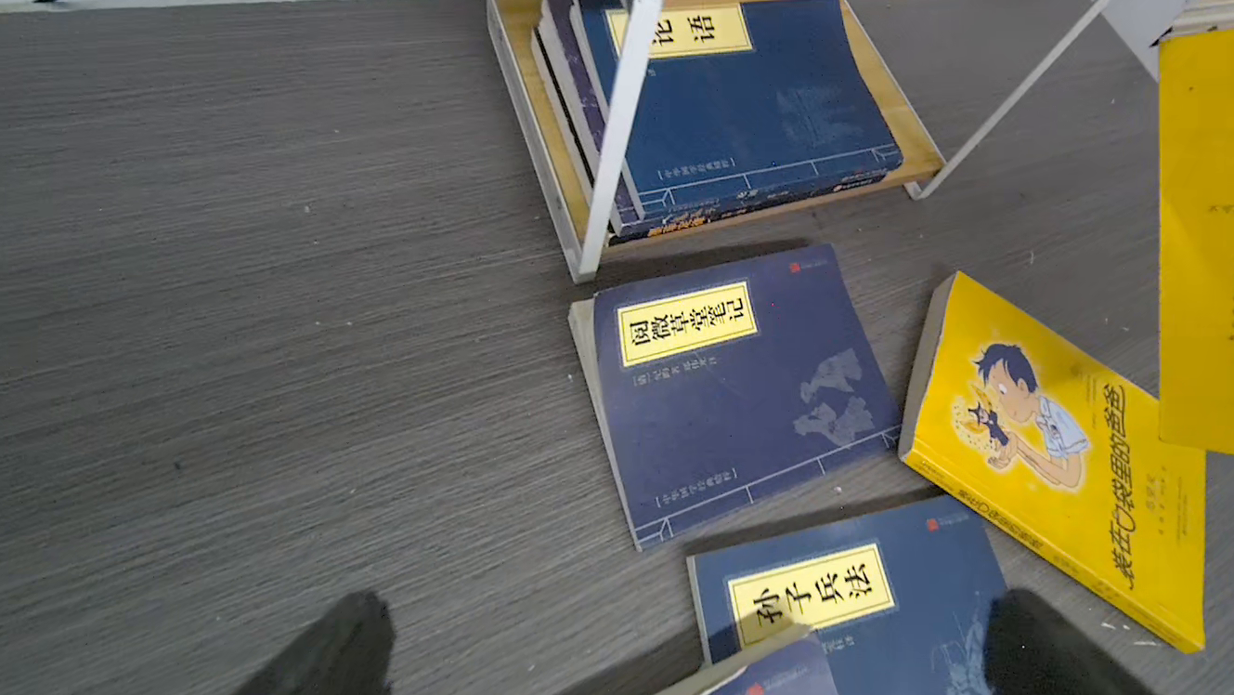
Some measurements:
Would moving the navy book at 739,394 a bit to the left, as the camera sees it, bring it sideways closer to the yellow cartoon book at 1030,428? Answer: no
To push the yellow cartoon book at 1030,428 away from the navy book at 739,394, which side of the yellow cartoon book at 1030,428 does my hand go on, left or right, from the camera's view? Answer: left
